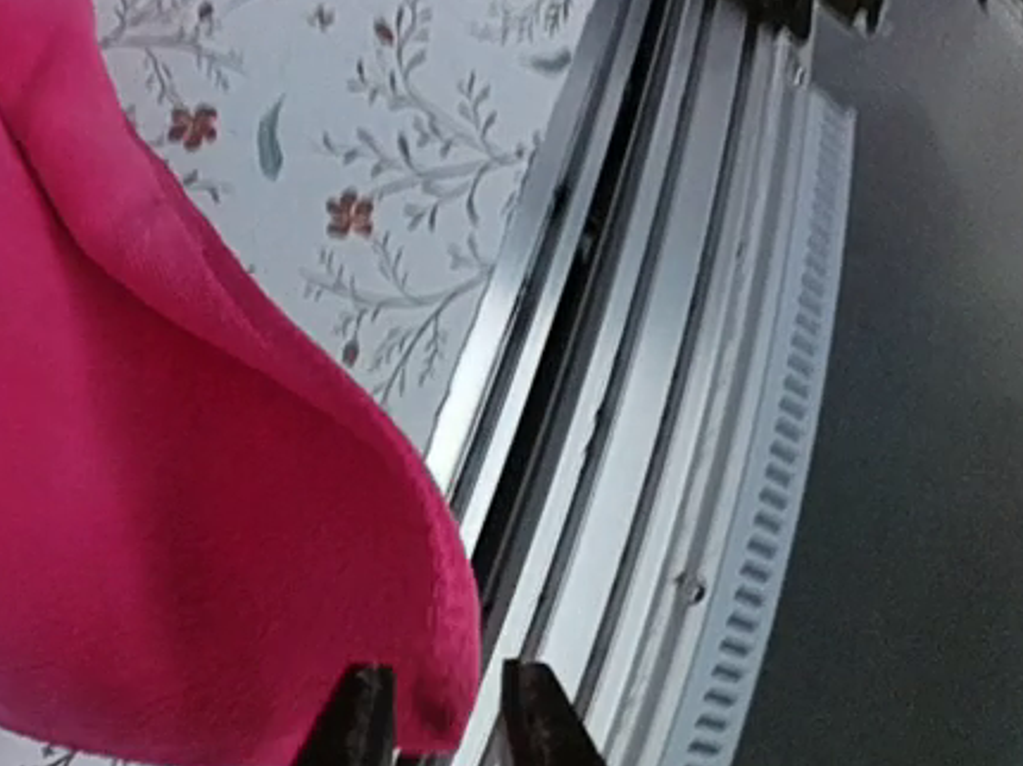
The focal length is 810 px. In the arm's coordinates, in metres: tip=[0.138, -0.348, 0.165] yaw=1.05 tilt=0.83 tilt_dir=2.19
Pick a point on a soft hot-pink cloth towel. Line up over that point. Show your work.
Soft hot-pink cloth towel: at (13, 441)
Spot straight below the gripper: (262, 603)
Error right in the picture ≈ -0.067 m
Error up in the picture ≈ 0.039 m
Picture right, in the arm's axes = (cos(yaw), sin(yaw)) = (cos(1.05), sin(1.05)) = (0.498, 0.867)
Picture up, in the arm's axes = (-sin(yaw), cos(yaw)) = (-0.867, 0.498)
Move = error right × picture right + error up × picture up = -0.067 × (0.498, 0.867) + 0.039 × (-0.867, 0.498) = (-0.067, -0.039) m
Goal = tip + move = (0.138, -0.348) + (-0.067, -0.039) = (0.071, -0.387) m
Distance to move = √((-0.067)² + (-0.039)²) = 0.078 m
Lined up before the move (within 0.02 m)? 0.078 ≥ 0.02, so no
